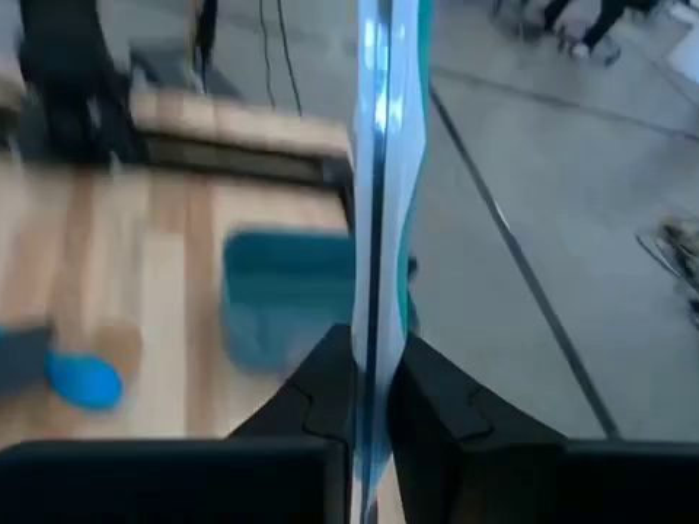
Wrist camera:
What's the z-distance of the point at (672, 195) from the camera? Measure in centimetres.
Maybe 347.6 centimetres.
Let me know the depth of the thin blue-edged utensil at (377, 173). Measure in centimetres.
Maybe 7.4 centimetres.
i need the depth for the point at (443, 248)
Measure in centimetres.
The depth is 215.9 centimetres.
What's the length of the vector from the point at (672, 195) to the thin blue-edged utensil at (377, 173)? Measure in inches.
It's about 162.4 inches.
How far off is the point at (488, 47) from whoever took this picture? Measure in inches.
Roughly 162.1 inches from the viewpoint.
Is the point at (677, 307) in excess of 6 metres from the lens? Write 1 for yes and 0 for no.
0
